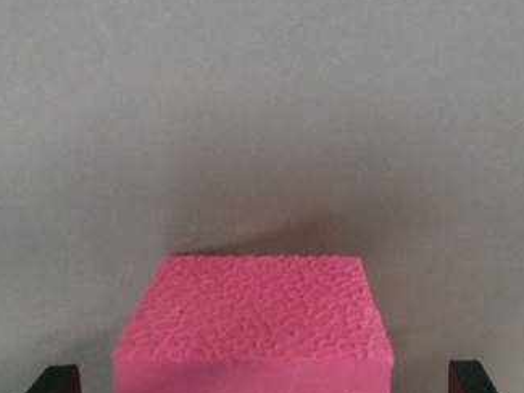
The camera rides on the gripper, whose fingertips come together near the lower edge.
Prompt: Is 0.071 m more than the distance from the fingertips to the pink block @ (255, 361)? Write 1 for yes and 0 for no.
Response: 1

